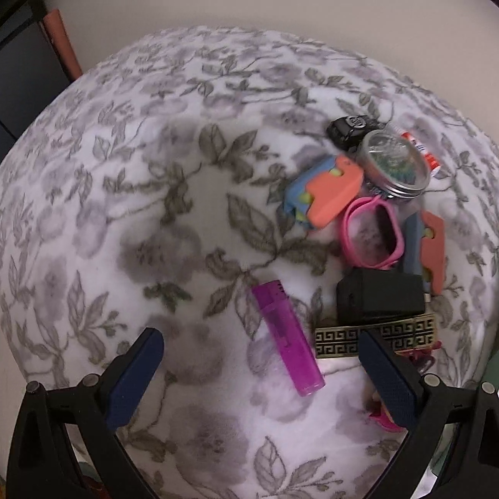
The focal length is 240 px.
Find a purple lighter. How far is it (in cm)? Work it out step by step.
Position in the image: (287, 338)
Opposite edges: (275, 343), (303, 330)
Apparent size = √((303 - 275)² + (343 - 330)²) = 31 px
Actual size ≈ 2.0 cm
Depth = focal length · actual size / apparent size = 240 · 2.0 / 31 = 15.5 cm
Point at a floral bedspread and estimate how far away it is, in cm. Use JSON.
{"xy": [168, 215], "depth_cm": 18.1}
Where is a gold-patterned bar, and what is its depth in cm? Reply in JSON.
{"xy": [397, 335], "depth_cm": 12.0}
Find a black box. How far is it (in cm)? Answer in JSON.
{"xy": [379, 296], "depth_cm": 12.0}
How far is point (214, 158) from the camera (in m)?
0.197
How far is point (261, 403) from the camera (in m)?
0.141
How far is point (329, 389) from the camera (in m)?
0.143
